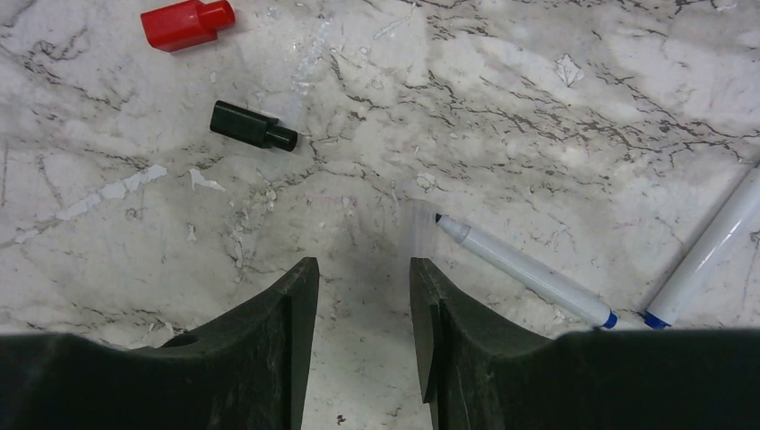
If air were blown at the red cap at x=180, y=26 from the outside inward toward the photo's middle, which way would the red cap at x=180, y=26 be pushed, right or left?
Options: left | right
right
Moving the red cap at x=180, y=26 away from the photo's centre by pulling: which side is the puller on, left or right?
Options: right | left
left
